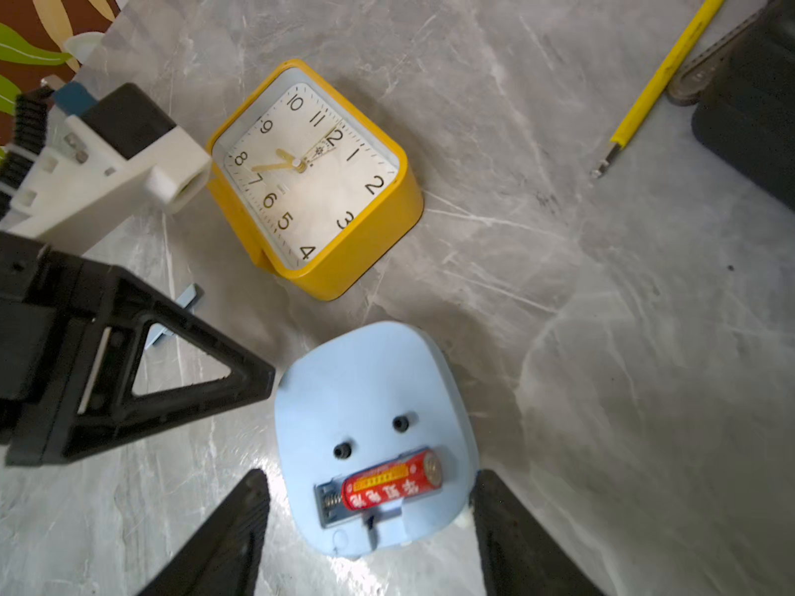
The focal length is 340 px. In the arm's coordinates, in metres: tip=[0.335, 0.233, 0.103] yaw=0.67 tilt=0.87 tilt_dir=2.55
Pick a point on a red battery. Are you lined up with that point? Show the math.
Red battery: pixel (391, 484)
Spot straight below the gripper: (406, 471)
Offset right in the image ~ -0.006 m
Offset up in the image ~ -0.004 m
Image right, in the arm's axes = (cos(yaw), sin(yaw)) = (cos(0.67), sin(0.67)) = (0.784, 0.621)
Image up, in the arm's axes = (-sin(yaw), cos(yaw)) = (-0.621, 0.784)
Move = offset right * image right + offset up * image up = -0.006 * (0.784, 0.621) + (-0.004) * (-0.621, 0.784) = (-0.002, -0.007) m
Target = tip + move = (0.335, 0.233) + (-0.002, -0.007) = (0.333, 0.226) m
Length of the move = sqrt((-0.002)**2 + (-0.007)**2) = 0.007 m
Lined up (within 0.02 m)? 0.007 < 0.02, so yes
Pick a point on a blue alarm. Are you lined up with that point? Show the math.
Blue alarm: pixel (357, 382)
Spot straight below the gripper: (406, 471)
Offset right in the image ~ -0.024 m
Offset up in the image ~ 0.034 m
Image right, in the arm's axes = (cos(yaw), sin(yaw)) = (cos(0.67), sin(0.67)) = (0.784, 0.621)
Image up, in the arm's axes = (-sin(yaw), cos(yaw)) = (-0.621, 0.784)
Move = offset right * image right + offset up * image up = -0.024 * (0.784, 0.621) + 0.034 * (-0.621, 0.784) = (-0.040, 0.012) m
Target = tip + move = (0.335, 0.233) + (-0.040, 0.012) = (0.295, 0.245) m
Length of the move = sqrt((-0.040)**2 + 0.012**2) = 0.042 m
Lined up (within 0.02 m)? 0.042 >= 0.02, so no
